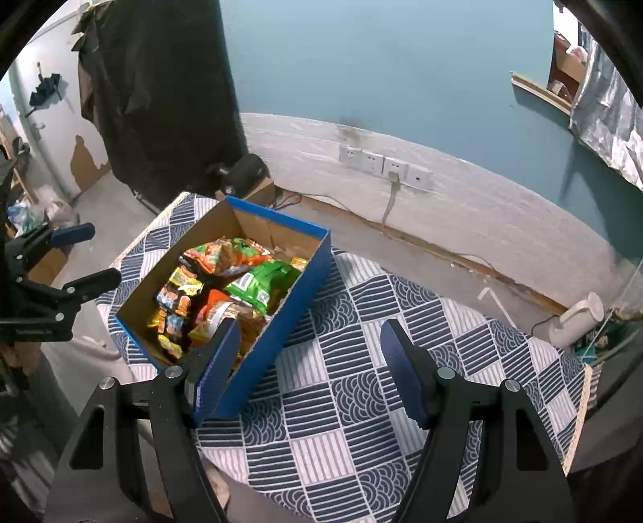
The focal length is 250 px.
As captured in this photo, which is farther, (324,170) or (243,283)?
(324,170)

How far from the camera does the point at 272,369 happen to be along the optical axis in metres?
0.347

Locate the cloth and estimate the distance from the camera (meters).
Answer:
[362,382], 0.319 meters

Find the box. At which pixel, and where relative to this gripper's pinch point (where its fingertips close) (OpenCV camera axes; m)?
(297, 282), offset (-0.018, -0.010, 0.183)

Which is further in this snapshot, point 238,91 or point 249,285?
point 238,91

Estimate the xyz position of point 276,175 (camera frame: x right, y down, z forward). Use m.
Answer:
(-0.162, -0.401, 1.105)

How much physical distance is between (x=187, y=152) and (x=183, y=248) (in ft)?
2.183

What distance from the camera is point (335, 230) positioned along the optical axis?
1016mm

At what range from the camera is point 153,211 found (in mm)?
1193

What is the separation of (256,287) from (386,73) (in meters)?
0.668

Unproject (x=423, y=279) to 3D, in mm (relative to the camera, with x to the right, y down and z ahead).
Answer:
(411, 69, 840)

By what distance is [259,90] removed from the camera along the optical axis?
790mm

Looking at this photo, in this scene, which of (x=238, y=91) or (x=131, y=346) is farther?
(x=238, y=91)

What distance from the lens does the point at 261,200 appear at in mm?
1095

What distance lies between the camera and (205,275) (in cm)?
37.0

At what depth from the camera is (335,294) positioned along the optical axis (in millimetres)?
413

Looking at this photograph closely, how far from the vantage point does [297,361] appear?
1.138ft

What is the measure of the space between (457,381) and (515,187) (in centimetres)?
77.5

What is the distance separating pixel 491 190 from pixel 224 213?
748 millimetres
